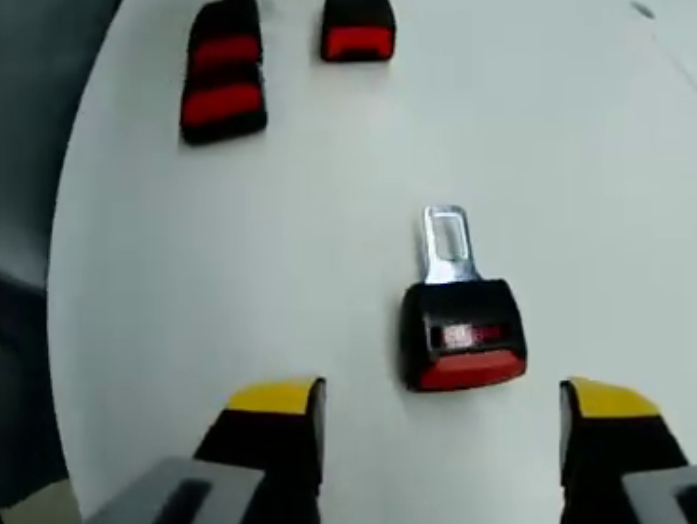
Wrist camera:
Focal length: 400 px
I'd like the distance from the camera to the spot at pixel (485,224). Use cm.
Approximately 20cm.
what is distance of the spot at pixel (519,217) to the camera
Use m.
Approximately 0.20m.
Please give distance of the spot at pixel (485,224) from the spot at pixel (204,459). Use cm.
18cm or so.
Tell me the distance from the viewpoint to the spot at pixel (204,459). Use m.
It's 0.08m away.
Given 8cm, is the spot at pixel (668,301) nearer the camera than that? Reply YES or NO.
NO
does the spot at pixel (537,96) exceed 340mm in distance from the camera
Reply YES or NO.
NO
